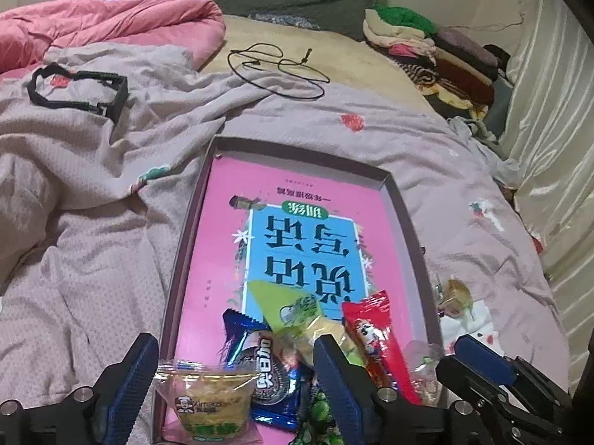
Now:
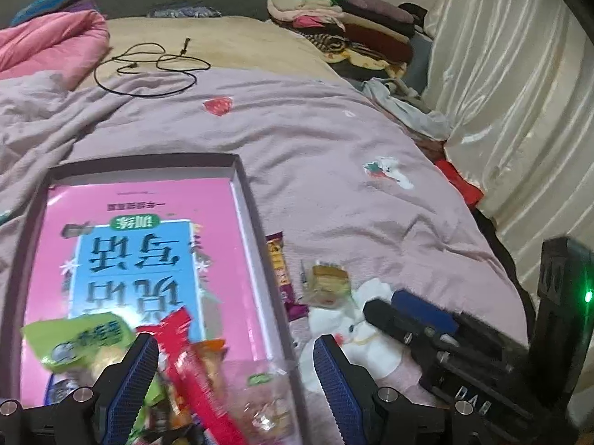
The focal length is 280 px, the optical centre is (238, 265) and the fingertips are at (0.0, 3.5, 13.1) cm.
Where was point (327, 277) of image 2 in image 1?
[459, 290]
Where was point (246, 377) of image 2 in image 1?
[421, 356]
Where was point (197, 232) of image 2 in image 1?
[360, 232]
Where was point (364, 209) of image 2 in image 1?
[474, 241]
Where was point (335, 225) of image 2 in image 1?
[457, 251]
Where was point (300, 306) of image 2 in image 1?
[440, 311]
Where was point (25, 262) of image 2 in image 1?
[193, 221]
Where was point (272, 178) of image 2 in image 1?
[408, 199]
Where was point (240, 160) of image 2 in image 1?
[392, 178]
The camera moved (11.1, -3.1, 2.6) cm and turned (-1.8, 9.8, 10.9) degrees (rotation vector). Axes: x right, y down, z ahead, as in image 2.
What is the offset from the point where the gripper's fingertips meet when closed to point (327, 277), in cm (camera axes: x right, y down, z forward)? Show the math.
In image 1: (459, 290)
Lens distortion: too large to triangulate
Estimated depth ≈ 23.3 cm
Right of the camera ≈ 7.7 cm
Down from the camera ≈ 1.0 cm
Offset = (right, down, depth) − fingertips = (7.7, 1.0, 23.3) − (0.0, 3.5, 13.1) = (7.7, -2.5, 10.2) cm
Between the fingers? no
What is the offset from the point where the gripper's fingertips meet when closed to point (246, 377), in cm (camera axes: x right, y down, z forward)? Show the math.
In image 1: (421, 356)
Lens distortion: too large to triangulate
Estimated depth ≈ 17.4 cm
Right of the camera ≈ 0.5 cm
Down from the camera ≈ 7.4 cm
Offset = (right, down, depth) − fingertips = (0.5, 7.4, 17.4) − (0.0, 3.5, 13.1) = (0.5, 3.9, 4.3) cm
Between the fingers? no
